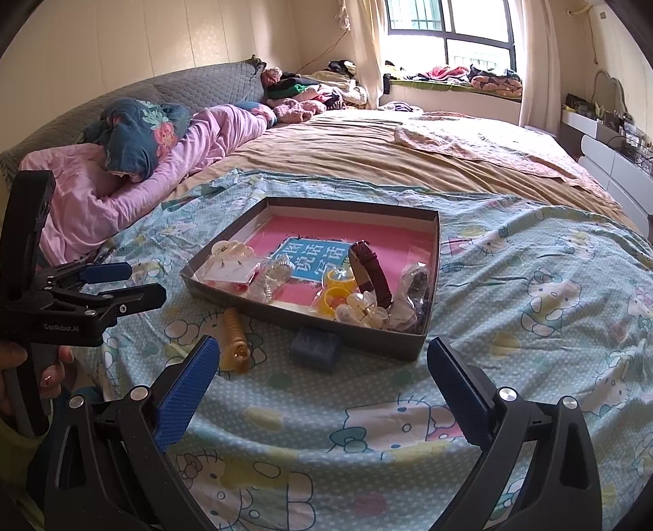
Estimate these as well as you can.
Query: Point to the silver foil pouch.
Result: can't see any silver foil pouch
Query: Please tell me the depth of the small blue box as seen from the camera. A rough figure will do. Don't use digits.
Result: twenty-two centimetres
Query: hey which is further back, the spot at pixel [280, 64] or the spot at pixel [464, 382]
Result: the spot at pixel [280, 64]
